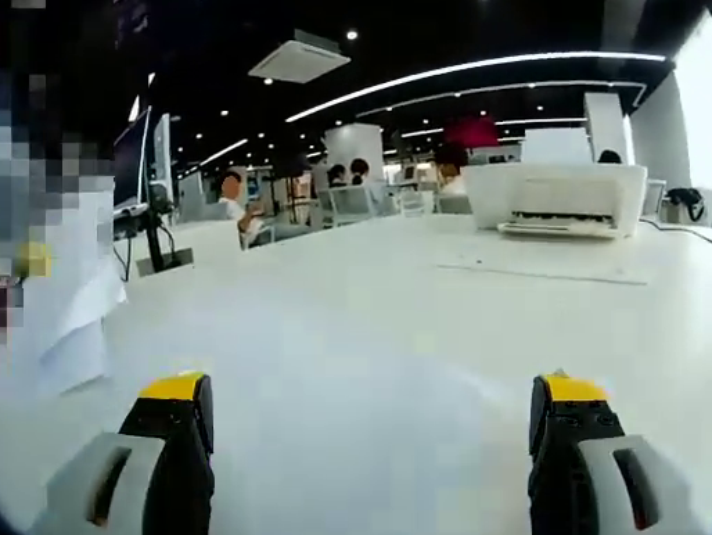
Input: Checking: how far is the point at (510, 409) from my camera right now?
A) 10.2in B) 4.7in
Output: B
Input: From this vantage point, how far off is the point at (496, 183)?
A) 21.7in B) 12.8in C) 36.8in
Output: A
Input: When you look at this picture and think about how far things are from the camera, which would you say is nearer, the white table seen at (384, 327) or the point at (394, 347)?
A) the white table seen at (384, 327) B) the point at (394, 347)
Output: B
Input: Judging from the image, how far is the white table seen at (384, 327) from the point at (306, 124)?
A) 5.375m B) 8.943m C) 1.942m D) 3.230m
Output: A
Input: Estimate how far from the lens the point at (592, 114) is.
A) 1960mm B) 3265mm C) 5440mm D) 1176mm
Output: B
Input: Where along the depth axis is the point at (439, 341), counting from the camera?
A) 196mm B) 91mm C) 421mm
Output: A
